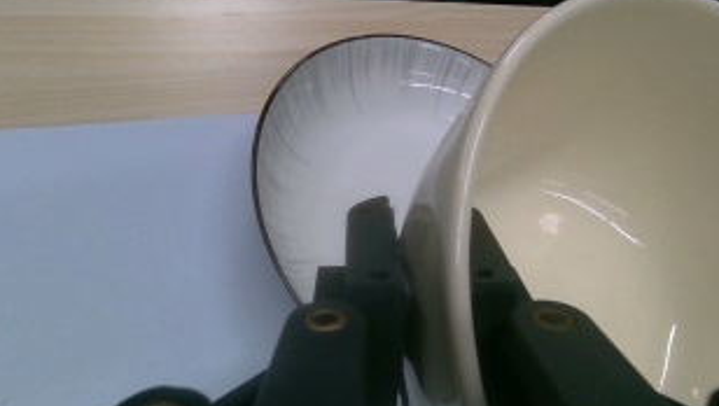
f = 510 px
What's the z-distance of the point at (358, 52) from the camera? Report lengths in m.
0.242 metres

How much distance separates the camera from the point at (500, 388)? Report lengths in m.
0.069 metres

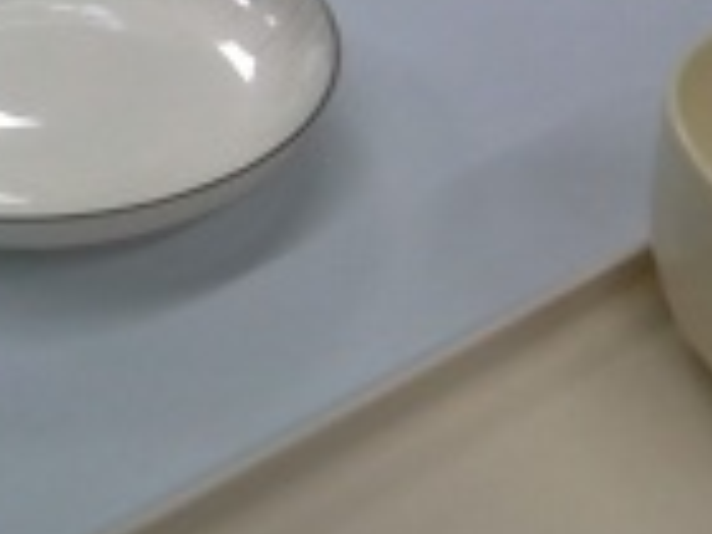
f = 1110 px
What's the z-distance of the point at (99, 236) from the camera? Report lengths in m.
0.271 metres

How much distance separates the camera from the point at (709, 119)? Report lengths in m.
0.298 metres

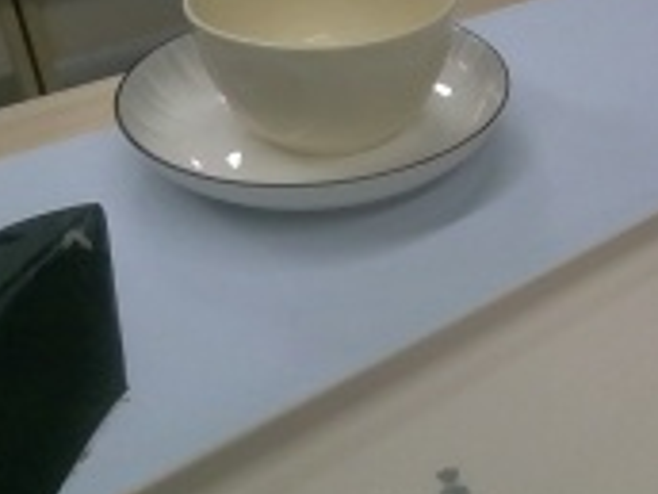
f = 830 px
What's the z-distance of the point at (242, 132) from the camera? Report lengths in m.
0.400 metres

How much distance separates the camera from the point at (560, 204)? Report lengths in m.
0.346 metres

